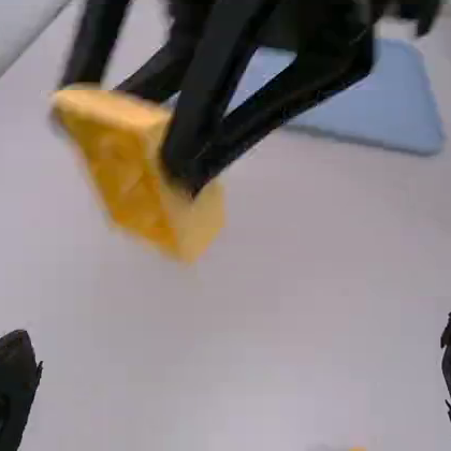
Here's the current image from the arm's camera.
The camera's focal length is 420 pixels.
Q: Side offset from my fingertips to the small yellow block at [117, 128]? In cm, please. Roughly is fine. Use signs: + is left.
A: 3
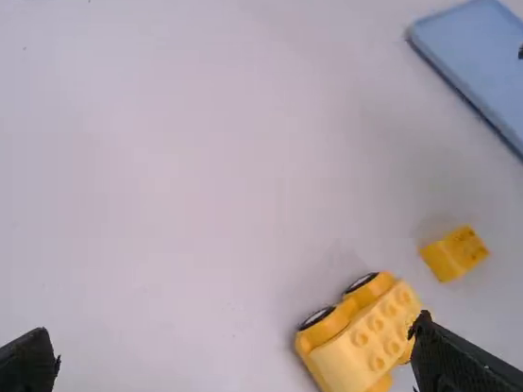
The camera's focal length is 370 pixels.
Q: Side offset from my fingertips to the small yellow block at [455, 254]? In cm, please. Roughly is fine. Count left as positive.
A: -18
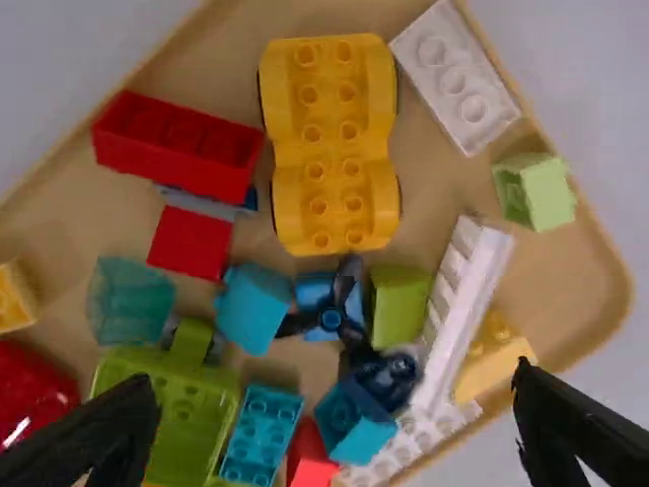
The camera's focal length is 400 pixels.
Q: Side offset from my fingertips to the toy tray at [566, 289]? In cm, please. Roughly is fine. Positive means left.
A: -13
